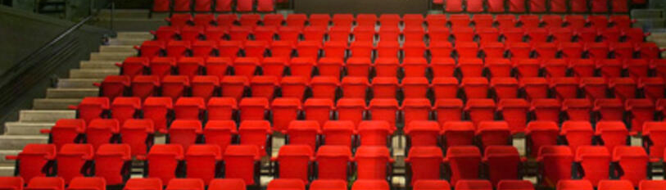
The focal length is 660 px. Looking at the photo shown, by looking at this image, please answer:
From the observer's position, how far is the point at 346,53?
668cm

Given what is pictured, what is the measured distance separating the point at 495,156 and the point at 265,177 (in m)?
1.64

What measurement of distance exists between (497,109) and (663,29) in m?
4.26

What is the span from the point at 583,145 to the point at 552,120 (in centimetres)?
54

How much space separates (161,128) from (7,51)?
1.60 meters

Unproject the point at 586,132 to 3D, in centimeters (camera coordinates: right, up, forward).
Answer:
(181, -26, 455)

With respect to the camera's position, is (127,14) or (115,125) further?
(127,14)

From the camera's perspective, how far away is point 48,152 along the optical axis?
15.2 ft

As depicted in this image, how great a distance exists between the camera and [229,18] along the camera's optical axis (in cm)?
799

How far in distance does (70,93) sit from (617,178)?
15.3ft

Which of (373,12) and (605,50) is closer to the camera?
(605,50)

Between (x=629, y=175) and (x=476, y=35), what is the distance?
315 centimetres

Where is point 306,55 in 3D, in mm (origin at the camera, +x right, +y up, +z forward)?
(-248, 389, 6578)

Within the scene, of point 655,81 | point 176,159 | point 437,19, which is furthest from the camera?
point 437,19

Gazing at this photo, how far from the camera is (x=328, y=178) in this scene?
14.3ft

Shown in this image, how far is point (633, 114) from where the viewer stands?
5.01 m

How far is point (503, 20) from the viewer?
788cm

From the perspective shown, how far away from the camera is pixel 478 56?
6.56m

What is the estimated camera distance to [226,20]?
7988 millimetres

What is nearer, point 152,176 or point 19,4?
point 152,176

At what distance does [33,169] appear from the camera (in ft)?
15.0

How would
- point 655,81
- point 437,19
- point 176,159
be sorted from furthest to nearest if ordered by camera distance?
point 437,19 → point 655,81 → point 176,159

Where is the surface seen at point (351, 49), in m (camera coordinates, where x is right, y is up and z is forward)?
(0.19, 0.45, 6.56)
